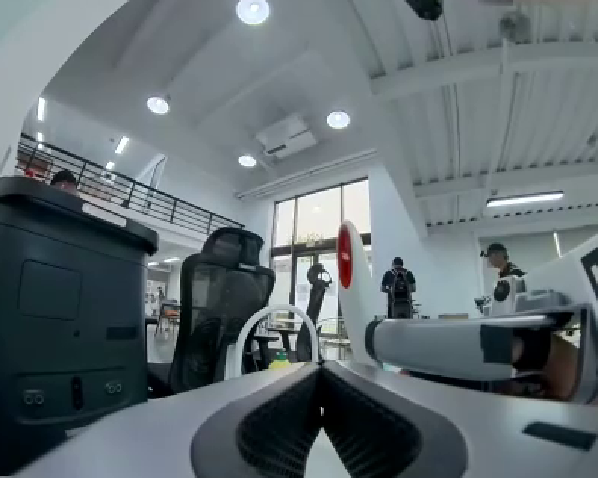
From the camera's viewpoint, the closer of the surface at [474, 111] and the surface at [177, 260] is the surface at [474, 111].
The surface at [183, 398] appears at a camera distance of 0.07 m.
The surface at [394, 155] has a depth from the camera of 2.21 m.
